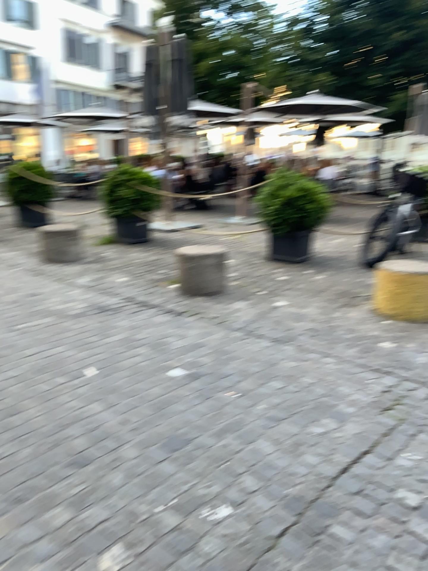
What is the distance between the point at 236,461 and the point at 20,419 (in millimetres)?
1114

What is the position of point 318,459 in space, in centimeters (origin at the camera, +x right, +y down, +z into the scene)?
(46, 78, 206)

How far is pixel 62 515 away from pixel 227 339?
1.98m

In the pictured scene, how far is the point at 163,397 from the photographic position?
258 centimetres

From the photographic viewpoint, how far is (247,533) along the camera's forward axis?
5.37 ft

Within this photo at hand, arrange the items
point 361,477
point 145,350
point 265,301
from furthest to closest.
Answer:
point 265,301 > point 145,350 > point 361,477

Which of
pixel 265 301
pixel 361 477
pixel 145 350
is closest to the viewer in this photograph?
pixel 361 477

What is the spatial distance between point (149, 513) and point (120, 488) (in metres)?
0.19

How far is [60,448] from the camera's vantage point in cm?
212

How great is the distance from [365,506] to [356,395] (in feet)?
2.92

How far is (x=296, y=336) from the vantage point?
3.59 metres

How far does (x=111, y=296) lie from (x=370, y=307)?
2.37 metres

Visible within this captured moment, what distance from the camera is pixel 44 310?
4016 millimetres

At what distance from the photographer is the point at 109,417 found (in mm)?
2369

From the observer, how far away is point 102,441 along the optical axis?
2162 millimetres

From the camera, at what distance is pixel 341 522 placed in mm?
1695

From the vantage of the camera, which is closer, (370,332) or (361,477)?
(361,477)

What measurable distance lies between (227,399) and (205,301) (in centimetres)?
188

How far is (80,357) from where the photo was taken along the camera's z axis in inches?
122

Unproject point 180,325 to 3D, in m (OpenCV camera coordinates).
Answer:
(-0.26, 0.37, 3.81)

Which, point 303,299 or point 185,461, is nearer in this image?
point 185,461

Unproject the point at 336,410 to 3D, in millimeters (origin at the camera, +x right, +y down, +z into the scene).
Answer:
(638, 677, 2457)
